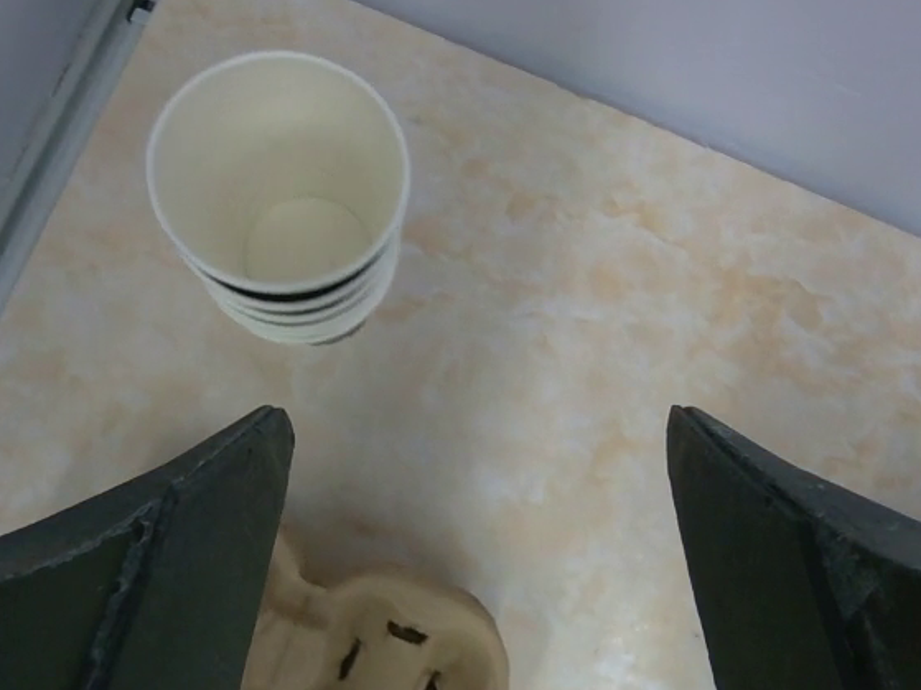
The lateral move that lines the hand up with the brown cup carrier at (379, 656) is 2.0 in left.
The gripper's remaining advance to be level with the brown cup carrier at (379, 656) is 1.1 in.
